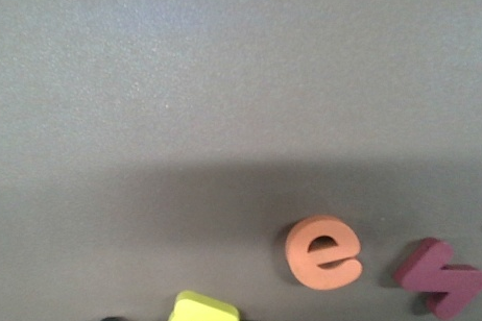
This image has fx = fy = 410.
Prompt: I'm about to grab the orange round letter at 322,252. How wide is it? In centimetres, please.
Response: 2.6 centimetres

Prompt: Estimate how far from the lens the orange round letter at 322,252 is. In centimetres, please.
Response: 14.1 centimetres

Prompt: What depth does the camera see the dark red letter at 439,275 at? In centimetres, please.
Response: 14.0 centimetres

